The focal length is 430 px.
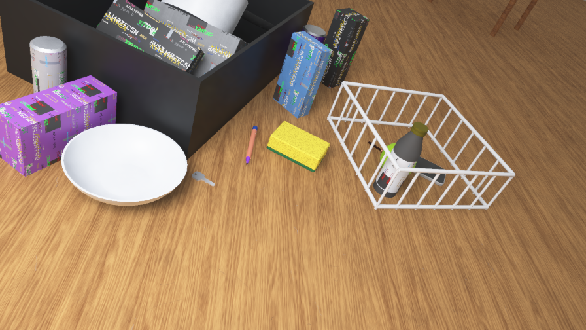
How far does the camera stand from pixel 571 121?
61.28 inches

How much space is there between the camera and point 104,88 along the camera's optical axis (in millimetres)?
732

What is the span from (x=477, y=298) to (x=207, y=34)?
70.5 centimetres

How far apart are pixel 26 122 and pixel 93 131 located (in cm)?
11.1

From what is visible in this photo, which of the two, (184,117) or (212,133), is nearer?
(184,117)

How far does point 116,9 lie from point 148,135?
0.827ft

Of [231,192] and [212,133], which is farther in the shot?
[212,133]

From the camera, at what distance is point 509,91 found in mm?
1604

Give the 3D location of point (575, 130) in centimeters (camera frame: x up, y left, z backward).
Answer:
(11.9, -97.8, -149.7)

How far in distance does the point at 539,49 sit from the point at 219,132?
6.609ft

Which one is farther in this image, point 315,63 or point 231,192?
point 315,63

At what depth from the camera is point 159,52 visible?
2.644 ft

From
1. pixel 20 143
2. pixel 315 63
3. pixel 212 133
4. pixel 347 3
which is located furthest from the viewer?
pixel 347 3

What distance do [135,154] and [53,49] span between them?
21.1cm

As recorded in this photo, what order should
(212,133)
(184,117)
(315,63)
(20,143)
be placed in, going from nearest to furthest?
(20,143)
(184,117)
(212,133)
(315,63)

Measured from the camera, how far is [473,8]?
247.7 cm

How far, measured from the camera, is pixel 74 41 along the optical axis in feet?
2.430

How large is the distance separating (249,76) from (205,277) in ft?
1.523

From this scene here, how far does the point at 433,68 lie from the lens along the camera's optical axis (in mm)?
1548

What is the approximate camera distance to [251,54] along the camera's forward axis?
34.15 inches

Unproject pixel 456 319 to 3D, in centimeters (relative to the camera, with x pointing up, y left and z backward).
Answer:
(-25.0, -26.5, -70.1)

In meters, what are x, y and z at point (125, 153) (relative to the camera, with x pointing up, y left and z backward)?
(0.020, 0.290, -0.750)

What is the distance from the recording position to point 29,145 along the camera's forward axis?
0.637 meters
